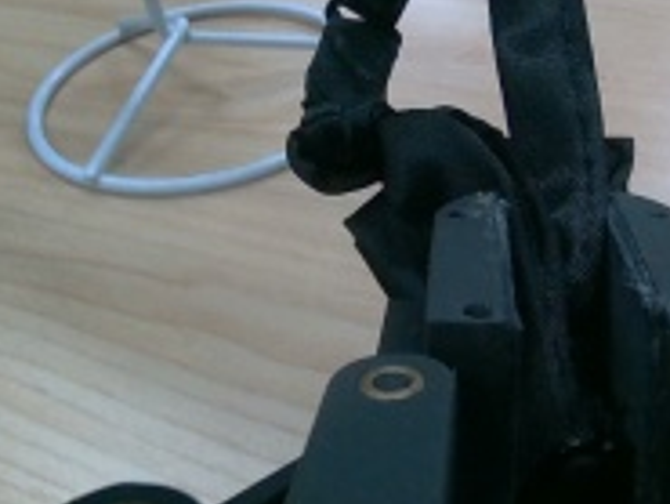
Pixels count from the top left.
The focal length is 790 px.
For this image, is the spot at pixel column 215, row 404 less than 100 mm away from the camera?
Nope.

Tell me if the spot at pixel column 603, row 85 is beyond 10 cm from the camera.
Yep.

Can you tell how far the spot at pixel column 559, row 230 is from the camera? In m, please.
0.097 m.

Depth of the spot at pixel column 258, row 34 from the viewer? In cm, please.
36.0 cm.

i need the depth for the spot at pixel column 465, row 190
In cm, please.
11.2 cm.

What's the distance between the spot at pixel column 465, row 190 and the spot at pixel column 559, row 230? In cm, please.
1.9 cm.

